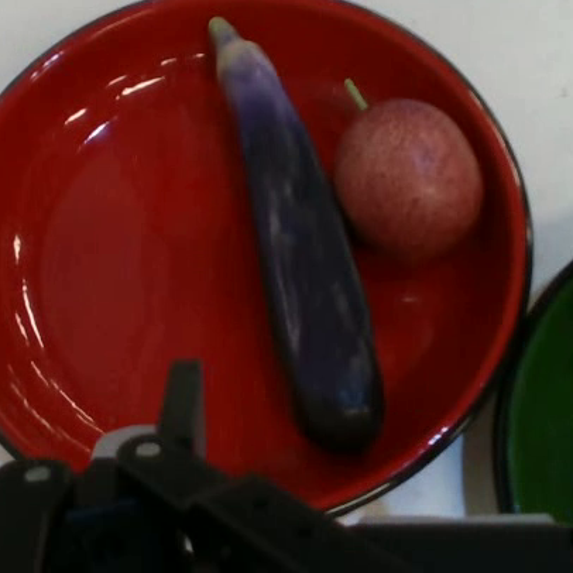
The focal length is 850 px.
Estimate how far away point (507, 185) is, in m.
0.34
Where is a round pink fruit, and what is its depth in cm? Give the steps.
Location: (407, 177)
Opposite edges: (359, 110), (453, 247)
Size in pixels = √((453 − 359)² + (247 − 110)²) = 166 px
True size ≈ 6.6 cm
Depth = focal length × true size ÷ size in pixels = 850 × 6.6 ÷ 166 = 33.8 cm
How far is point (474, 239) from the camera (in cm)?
35.2
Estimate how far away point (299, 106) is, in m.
0.40
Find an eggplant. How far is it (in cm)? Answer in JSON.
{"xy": [301, 261], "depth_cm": 33.4}
